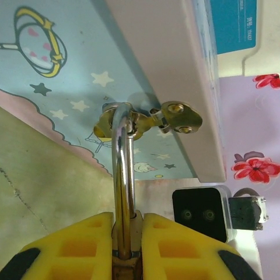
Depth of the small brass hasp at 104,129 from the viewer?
Approx. 9.0 centimeters
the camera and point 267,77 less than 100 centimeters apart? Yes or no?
Yes
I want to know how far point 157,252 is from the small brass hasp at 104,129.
Approx. 4.8 centimeters
